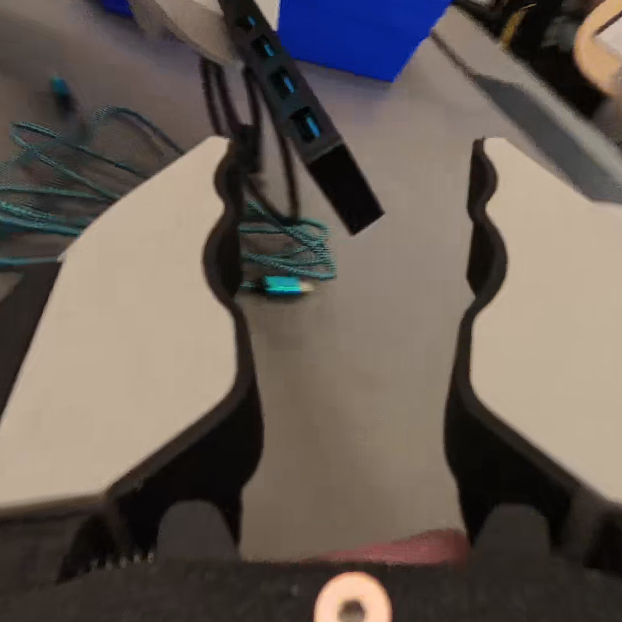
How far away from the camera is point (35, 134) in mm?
307

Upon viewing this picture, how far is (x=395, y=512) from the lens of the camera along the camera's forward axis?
0.248 metres

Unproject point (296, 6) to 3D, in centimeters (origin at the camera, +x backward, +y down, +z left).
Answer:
(-45.2, -24.0, 1.1)

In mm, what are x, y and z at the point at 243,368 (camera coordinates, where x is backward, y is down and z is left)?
(-78, 6, 8)

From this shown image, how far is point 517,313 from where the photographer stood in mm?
83

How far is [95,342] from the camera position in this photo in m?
0.083

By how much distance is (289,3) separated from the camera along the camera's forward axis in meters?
0.449

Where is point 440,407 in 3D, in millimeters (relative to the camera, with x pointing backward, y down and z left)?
(-292, 42, -61)

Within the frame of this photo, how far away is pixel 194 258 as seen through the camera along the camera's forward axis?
3.69 inches

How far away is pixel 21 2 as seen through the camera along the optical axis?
389 millimetres

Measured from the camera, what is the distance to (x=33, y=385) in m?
0.079

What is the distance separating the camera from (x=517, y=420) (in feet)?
0.233
